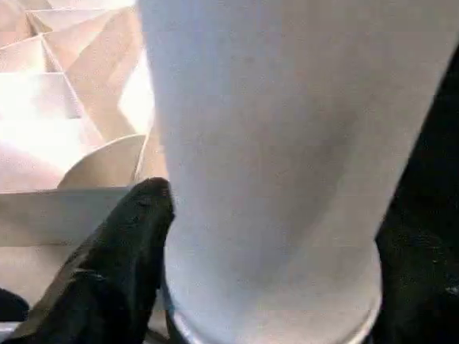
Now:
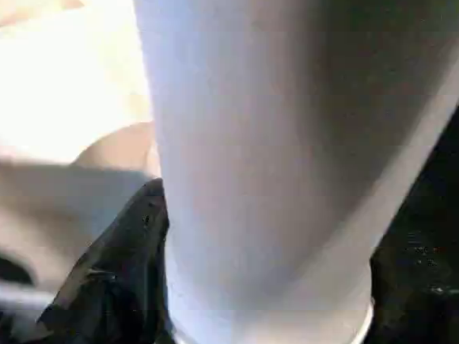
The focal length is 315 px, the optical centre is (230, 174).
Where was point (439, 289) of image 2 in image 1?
on the gripper
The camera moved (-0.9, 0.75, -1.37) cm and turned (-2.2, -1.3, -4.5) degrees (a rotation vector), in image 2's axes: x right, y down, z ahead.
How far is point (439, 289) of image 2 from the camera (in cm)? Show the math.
Same point in image 1: it moves with the camera, so can't triangulate
Depth by eye ≈ 6.6 cm
